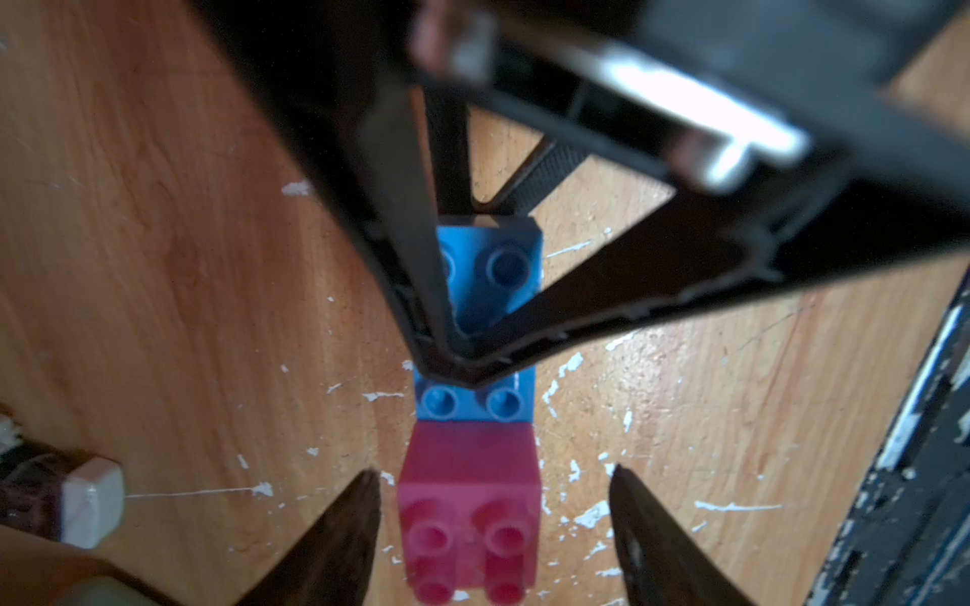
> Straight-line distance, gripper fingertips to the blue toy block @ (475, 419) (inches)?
0.9
